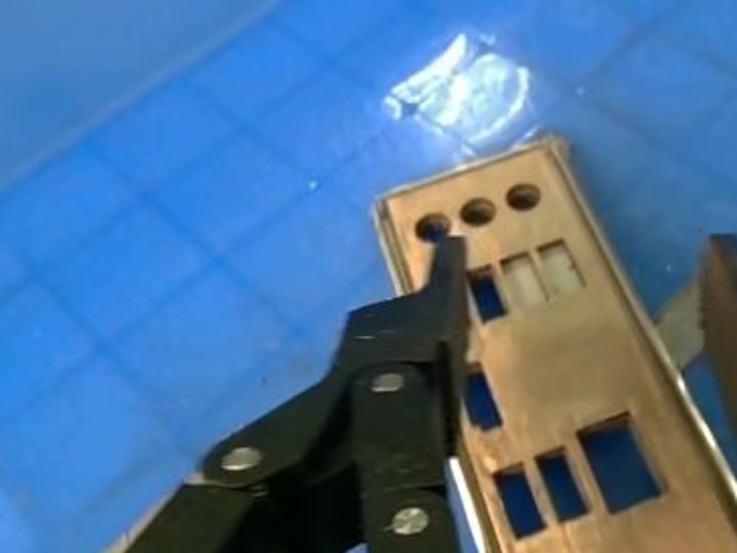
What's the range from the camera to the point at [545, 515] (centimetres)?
15.9 cm

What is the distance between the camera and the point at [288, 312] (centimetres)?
19.6 cm

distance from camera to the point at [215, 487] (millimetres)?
105 mm

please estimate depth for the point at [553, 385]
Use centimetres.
17.2 cm

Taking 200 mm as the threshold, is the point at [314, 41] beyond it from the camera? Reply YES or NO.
YES

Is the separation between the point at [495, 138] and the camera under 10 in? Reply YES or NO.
YES

